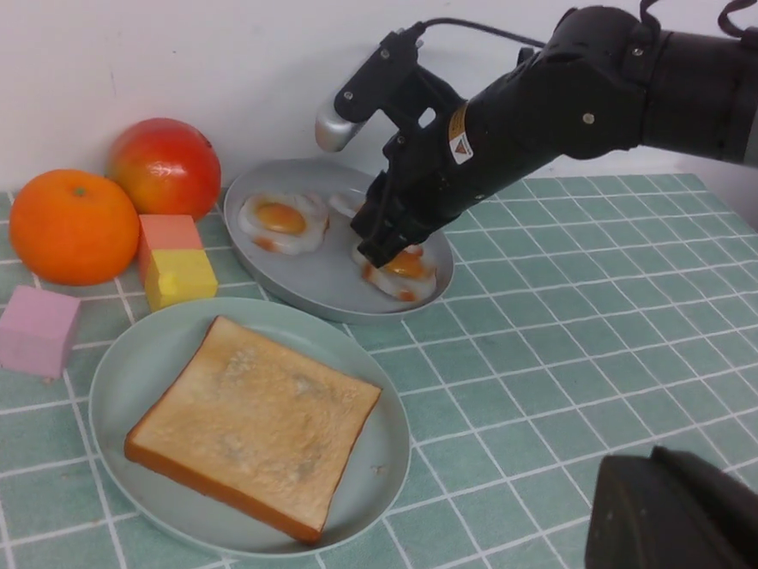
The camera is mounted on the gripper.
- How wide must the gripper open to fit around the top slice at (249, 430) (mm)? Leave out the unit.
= 106
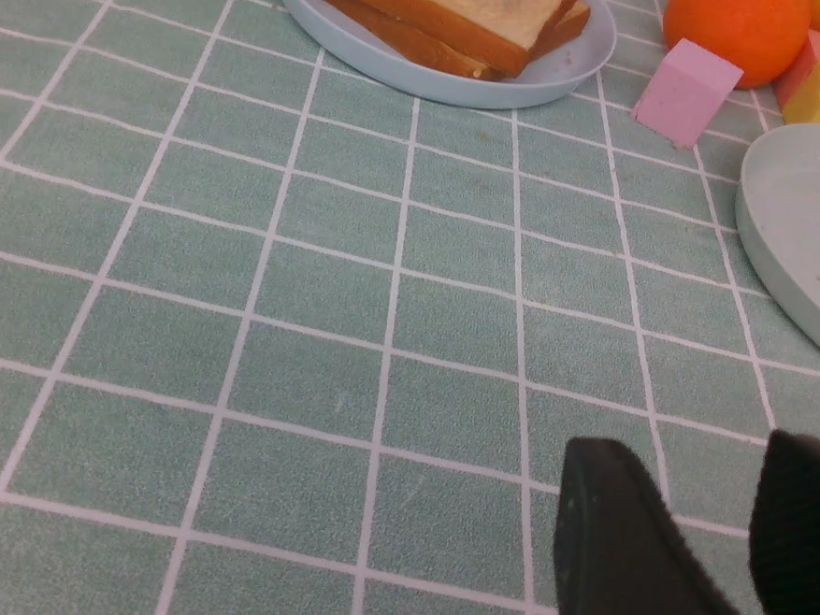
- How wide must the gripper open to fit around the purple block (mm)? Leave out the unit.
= 33
